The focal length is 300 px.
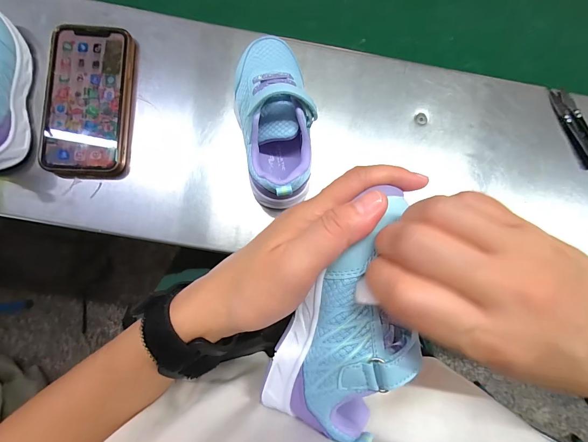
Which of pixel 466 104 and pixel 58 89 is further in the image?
pixel 466 104

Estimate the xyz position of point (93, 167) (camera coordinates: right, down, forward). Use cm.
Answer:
(-19.6, -5.2, 29.7)

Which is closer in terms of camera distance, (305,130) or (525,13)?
(305,130)

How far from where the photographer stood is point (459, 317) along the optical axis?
11.4cm

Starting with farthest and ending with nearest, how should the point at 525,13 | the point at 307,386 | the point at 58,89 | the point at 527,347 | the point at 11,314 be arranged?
the point at 11,314 > the point at 525,13 > the point at 58,89 > the point at 307,386 > the point at 527,347

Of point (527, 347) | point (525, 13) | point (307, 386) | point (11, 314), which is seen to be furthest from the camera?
point (11, 314)

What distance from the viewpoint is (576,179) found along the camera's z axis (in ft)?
1.094

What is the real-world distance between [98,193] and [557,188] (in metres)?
0.486

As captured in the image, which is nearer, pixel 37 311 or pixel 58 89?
pixel 58 89

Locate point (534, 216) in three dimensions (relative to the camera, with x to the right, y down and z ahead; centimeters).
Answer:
(25.8, -0.4, 32.5)

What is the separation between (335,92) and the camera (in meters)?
0.330

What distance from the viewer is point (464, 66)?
0.368 metres

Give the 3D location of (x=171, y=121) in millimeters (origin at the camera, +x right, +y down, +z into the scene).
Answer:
(-130, -106, 323)

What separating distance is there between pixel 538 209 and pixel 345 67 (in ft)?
0.848

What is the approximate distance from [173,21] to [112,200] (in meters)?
0.210

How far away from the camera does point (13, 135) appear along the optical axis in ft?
0.942

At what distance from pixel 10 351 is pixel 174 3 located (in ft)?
3.771

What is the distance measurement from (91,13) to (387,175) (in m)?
0.378

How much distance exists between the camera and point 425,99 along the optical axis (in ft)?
1.094

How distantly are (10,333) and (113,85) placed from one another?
3.579 feet

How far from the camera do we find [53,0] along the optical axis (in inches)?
12.64

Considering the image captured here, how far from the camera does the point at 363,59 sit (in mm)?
334

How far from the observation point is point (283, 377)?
0.188m
